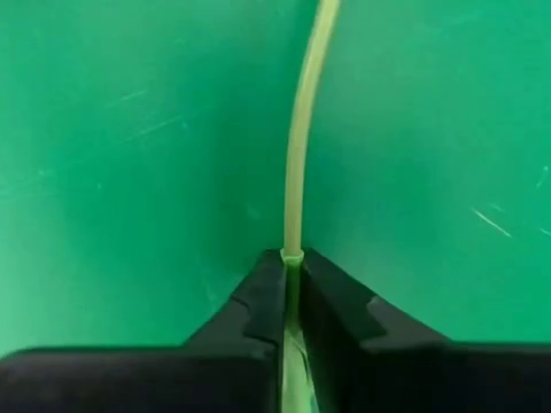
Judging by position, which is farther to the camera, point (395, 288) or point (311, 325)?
point (395, 288)

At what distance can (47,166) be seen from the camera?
0.288 feet

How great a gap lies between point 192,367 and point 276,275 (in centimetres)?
5.2

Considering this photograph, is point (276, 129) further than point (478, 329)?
No

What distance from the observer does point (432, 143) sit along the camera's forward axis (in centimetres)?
10.0

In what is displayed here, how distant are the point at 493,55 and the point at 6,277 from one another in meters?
0.138

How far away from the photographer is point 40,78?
8.1 cm

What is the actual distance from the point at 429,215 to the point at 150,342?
0.288 feet

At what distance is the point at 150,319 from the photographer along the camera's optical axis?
0.105 meters

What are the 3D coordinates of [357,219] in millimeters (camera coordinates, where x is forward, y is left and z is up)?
(104, -22, -4)

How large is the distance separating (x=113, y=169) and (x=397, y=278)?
0.085 m

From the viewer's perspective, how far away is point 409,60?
3.65 inches

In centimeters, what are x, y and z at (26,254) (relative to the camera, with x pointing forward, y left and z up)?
(9.4, 6.6, -1.3)

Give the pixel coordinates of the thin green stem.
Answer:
(290, 263)

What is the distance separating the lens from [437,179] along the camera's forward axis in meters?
0.104

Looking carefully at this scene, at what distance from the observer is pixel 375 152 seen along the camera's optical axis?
99 mm

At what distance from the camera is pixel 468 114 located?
99 mm

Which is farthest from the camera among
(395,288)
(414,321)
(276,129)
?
(395,288)
